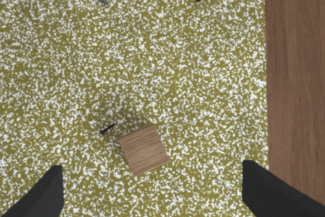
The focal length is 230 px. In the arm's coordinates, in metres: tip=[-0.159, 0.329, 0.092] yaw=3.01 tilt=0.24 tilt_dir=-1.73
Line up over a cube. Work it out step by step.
Cube: at (143, 149)
Going straight down, the gripper lands at: (138, 144)
Error right in the image ≈ 0.006 m
Error up in the image ≈ -0.006 m
Image right, in the arm's axes = (cos(yaw), sin(yaw)) = (cos(3.01), sin(3.01)) = (-0.991, 0.131)
Image up, in the arm's axes = (-sin(yaw), cos(yaw)) = (-0.131, -0.991)
Move = error right × image right + error up × image up = 0.006 × (-0.991, 0.131) + (-0.006) × (-0.131, -0.991) = (-0.005, 0.007) m
Target = tip + move = (-0.159, 0.329) + (-0.005, 0.007) = (-0.164, 0.336) m
Length of the move = √((-0.005)² + 0.007²) = 0.009 m
Lined up to begin with (within 0.02 m)? 0.009 < 0.02, so yes
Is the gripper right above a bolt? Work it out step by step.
Bolt: at (106, 129)
Going straight down, the gripper lands at: (138, 144)
Error right in the image ≈ -0.043 m
Error up in the image ≈ 0.018 m
Image right, in the arm's axes = (cos(yaw), sin(yaw)) = (cos(3.01), sin(3.01)) = (-0.991, 0.131)
Image up, in the arm's axes = (-sin(yaw), cos(yaw)) = (-0.131, -0.991)
Move = error right × image right + error up × image up = -0.043 × (-0.991, 0.131) + 0.018 × (-0.131, -0.991) = (0.040, -0.023) m
Target = tip + move = (-0.159, 0.329) + (0.040, -0.023) = (-0.119, 0.306) m
Length of the move = √(0.040² + (-0.023)²) = 0.046 m
Lined up (within 0.02 m)? 0.046 ≥ 0.02, so no
